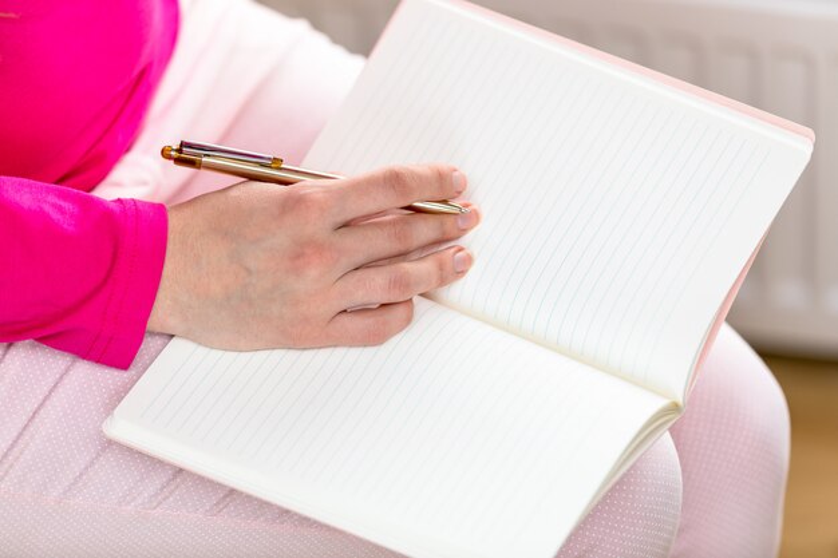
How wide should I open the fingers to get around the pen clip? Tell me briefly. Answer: 0.5 centimetres or so.
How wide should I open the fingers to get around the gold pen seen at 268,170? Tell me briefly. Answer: 1.1 centimetres or so.
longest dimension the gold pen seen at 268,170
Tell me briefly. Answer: Looks like 13.5 centimetres.
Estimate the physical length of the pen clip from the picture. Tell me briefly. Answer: Around 4.5 centimetres long.
